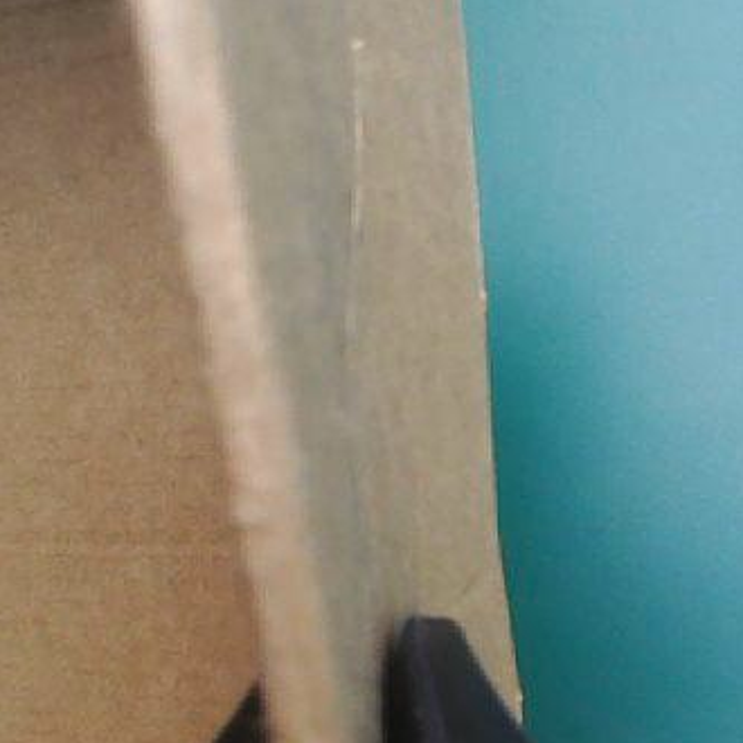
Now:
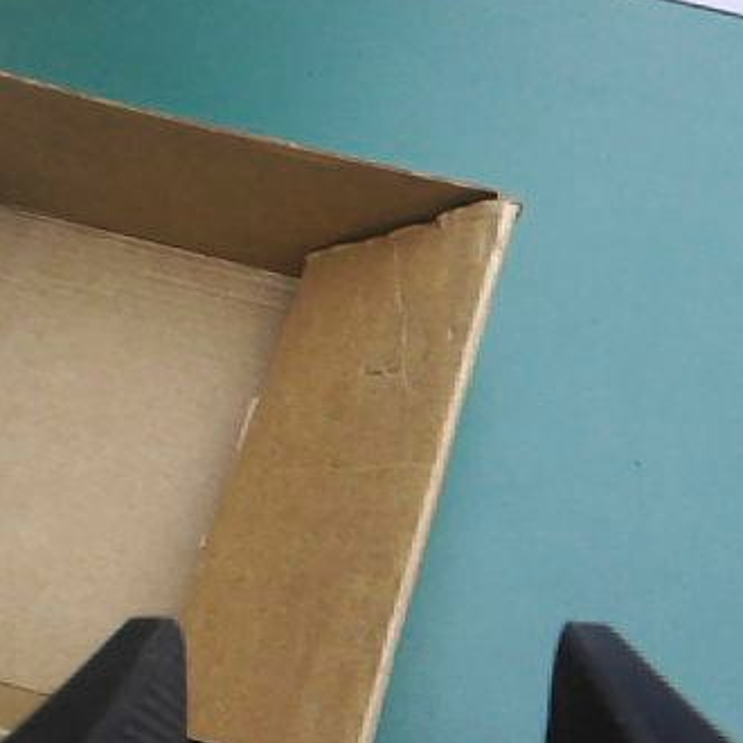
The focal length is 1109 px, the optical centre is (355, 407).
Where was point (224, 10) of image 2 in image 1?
out of view
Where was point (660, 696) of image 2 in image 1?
on the gripper
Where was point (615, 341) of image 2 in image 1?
out of view
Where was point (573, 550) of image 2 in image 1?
out of view
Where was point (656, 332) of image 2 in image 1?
out of view
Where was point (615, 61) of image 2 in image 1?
out of view
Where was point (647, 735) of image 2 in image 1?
on the gripper
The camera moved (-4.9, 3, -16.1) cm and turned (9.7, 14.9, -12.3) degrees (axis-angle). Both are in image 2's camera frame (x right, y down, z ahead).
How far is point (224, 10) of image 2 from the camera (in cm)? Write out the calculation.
Match in image 1: out of view, so can't triangulate
Depth by eye ≈ 49.5 cm
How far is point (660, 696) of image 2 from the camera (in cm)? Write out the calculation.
Match in image 1: it moves with the camera, so can't triangulate
Depth by eye ≈ 10.1 cm
